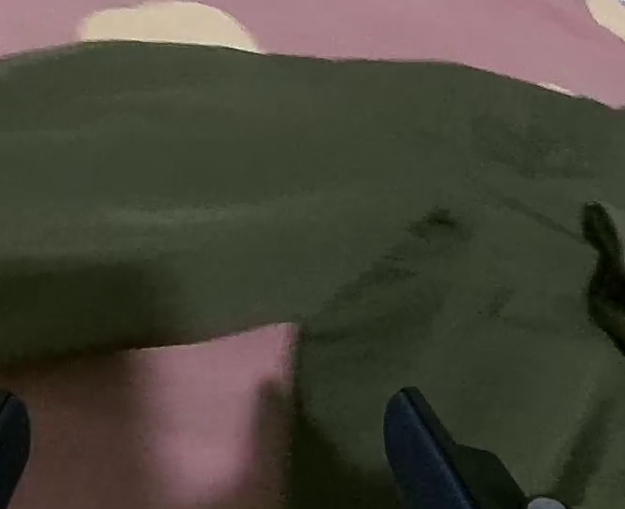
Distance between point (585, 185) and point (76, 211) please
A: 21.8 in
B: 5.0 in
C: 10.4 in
C
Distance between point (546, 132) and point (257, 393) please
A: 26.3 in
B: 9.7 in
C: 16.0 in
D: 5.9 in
B
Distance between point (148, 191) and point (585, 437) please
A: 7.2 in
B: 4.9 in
A
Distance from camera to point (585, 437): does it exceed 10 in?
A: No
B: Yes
A
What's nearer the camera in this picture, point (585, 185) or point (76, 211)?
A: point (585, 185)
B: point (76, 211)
B
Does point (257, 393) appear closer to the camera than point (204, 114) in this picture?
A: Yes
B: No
A
